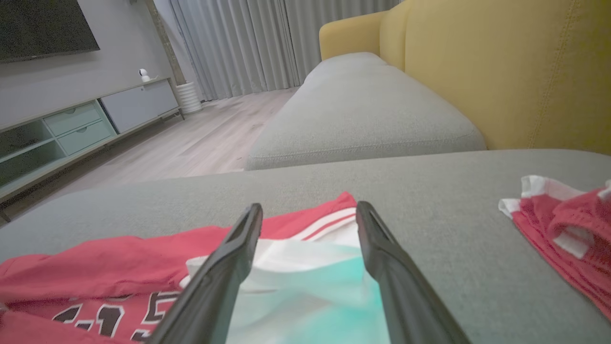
Q1. Depth check: is the point at (x=409, y=239) in front of the point at (x=339, y=40) from the camera's point of view? (yes/no)
A1. yes

Q2. Depth estimate for the point at (x=230, y=293), please.
A2. That's 7.2 centimeters.

Q3. Distance from the point at (x=230, y=293) to the point at (x=44, y=242)?
A3. Estimated: 43.2 centimeters.

Q4. How far is the point at (x=213, y=118) from where the picture was taken?
A4. Somewhere near 262.7 centimeters.

Q5. Looking at this photo, what's the depth of the point at (x=162, y=105)?
A5. Roughly 251.6 centimeters.

Q6. Tell me if the point at (x=44, y=242) is beyond 20 centimeters from the camera. (yes/no)
A6. yes

